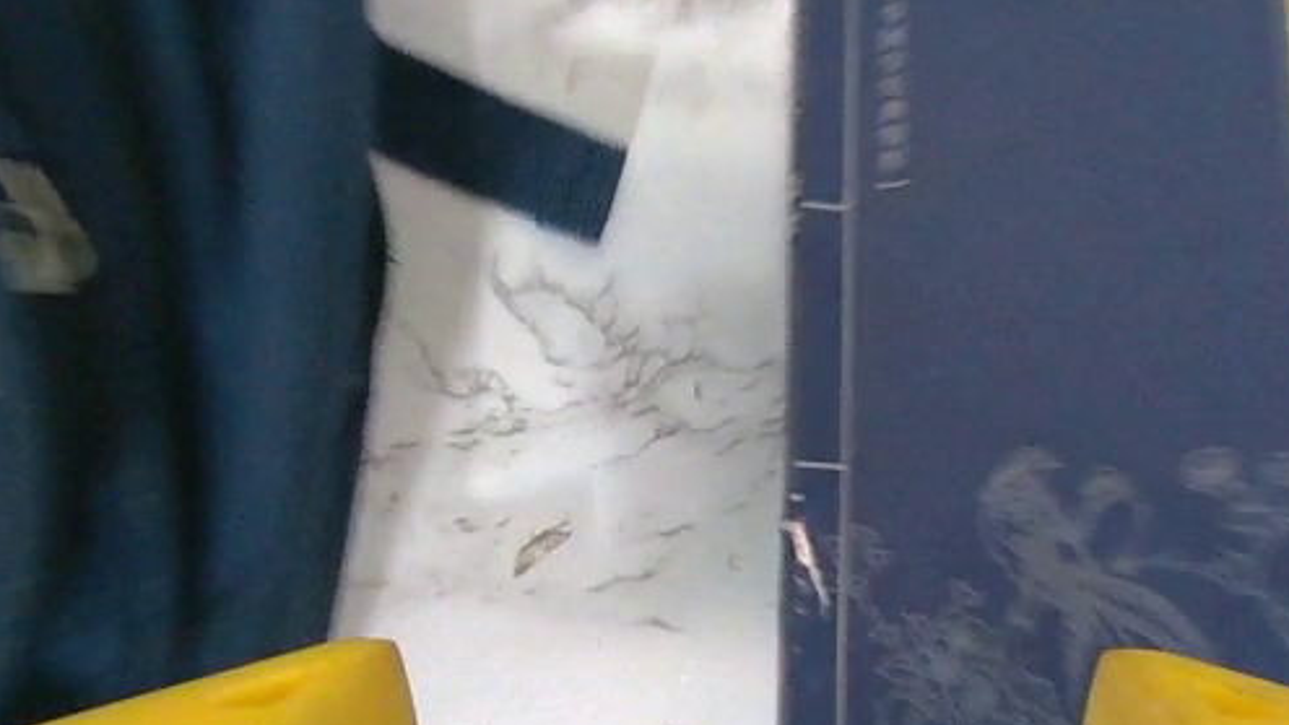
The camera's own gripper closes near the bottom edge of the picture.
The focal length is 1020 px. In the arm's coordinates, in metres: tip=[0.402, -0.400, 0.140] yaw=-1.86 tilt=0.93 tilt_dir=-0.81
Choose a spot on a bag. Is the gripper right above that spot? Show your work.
Bag: pixel (157, 89)
Where the gripper would land: (390, 665)
Error right in the picture ~ -0.055 m
Error up in the picture ~ 0.077 m
Picture right, in the arm's axes = (cos(yaw), sin(yaw)) = (cos(-1.86), sin(-1.86)) = (-0.285, -0.958)
Picture up, in the arm's axes = (-sin(yaw), cos(yaw)) = (0.958, -0.285)
Move = error right * picture right + error up * picture up = -0.055 * (-0.285, -0.958) + 0.077 * (0.958, -0.285) = (0.089, 0.031) m
Target = tip + move = (0.402, -0.400) + (0.089, 0.031) = (0.491, -0.369) m
Distance to move = sqrt(0.089**2 + 0.031**2) = 0.094 m
Lined up (within 0.02 m)? 0.094 >= 0.02, so no
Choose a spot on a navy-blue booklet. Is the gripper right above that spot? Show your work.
Navy-blue booklet: pixel (1186, 245)
Where the gripper would land: (390, 665)
Error right in the picture ~ 0.089 m
Error up in the picture ~ 0.069 m
Picture right, in the arm's axes = (cos(yaw), sin(yaw)) = (cos(-1.86), sin(-1.86)) = (-0.285, -0.958)
Picture up, in the arm's axes = (-sin(yaw), cos(yaw)) = (0.958, -0.285)
Move = error right * picture right + error up * picture up = 0.089 * (-0.285, -0.958) + 0.069 * (0.958, -0.285) = (0.041, -0.105) m
Target = tip + move = (0.402, -0.400) + (0.041, -0.105) = (0.443, -0.505) m
Distance to move = sqrt(0.041**2 + (-0.105)**2) = 0.113 m
Lined up (within 0.02 m)? 0.113 >= 0.02, so no
